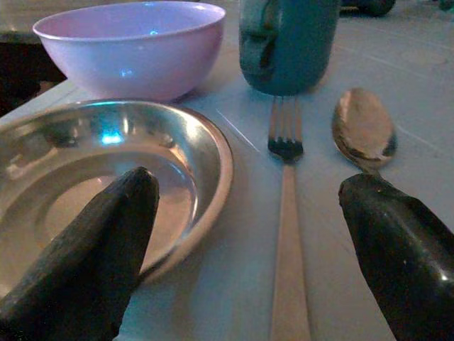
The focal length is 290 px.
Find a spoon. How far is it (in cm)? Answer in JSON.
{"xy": [363, 128], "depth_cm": 17.0}
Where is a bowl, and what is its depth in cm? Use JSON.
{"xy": [153, 50], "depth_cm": 17.2}
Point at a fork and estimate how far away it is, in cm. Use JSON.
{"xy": [291, 322], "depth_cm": 9.7}
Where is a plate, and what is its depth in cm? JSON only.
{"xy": [62, 154], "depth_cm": 16.9}
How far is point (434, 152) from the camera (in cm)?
17.2
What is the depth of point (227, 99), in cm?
23.8
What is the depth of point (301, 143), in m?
0.179
